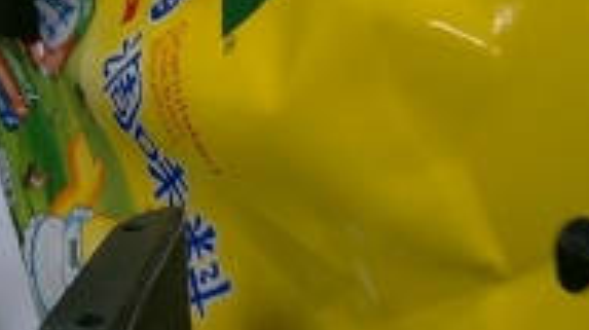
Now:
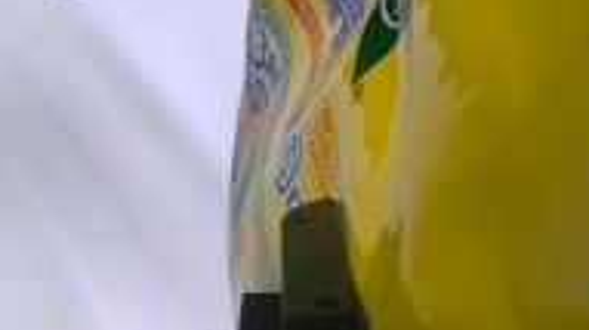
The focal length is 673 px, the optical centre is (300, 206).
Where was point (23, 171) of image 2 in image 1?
hidden
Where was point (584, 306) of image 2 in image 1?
moved
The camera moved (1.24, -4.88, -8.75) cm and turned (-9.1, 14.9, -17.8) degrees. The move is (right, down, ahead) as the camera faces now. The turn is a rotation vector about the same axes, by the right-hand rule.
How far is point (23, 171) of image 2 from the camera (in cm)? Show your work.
In image 1: hidden, so can't triangulate
Estimated depth ≈ 41.5 cm
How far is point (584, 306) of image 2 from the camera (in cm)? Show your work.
In image 1: it moved, so can't triangulate
Estimated depth ≈ 5.7 cm
